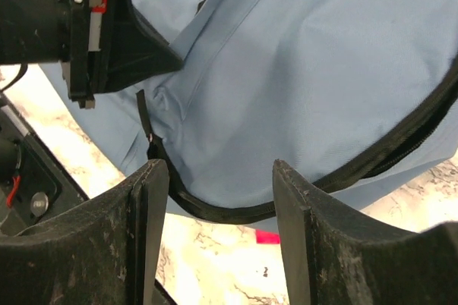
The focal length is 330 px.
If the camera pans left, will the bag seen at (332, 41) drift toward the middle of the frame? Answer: no
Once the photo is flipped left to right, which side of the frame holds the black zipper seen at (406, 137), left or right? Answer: left
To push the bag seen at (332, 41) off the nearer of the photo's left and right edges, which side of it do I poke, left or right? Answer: left
